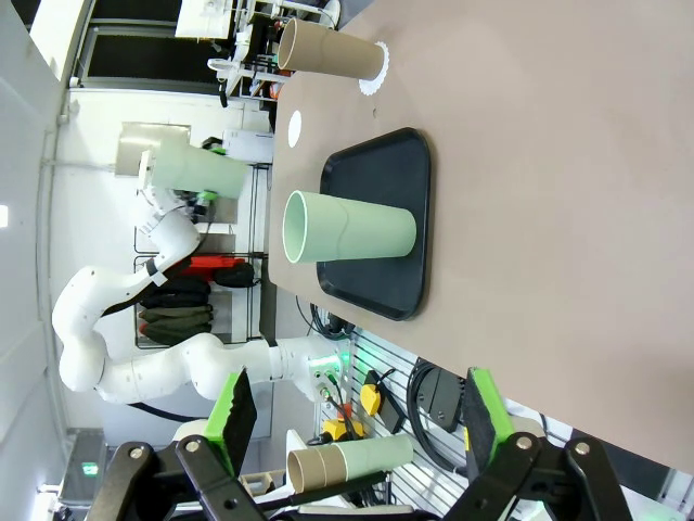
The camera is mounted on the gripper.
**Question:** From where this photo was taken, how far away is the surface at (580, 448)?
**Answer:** 92 mm

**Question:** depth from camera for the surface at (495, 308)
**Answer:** 390 mm

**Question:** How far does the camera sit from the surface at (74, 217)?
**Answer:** 3473 mm

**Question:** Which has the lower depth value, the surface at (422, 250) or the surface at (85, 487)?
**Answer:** the surface at (422, 250)

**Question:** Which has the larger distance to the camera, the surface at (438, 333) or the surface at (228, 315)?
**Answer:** the surface at (228, 315)

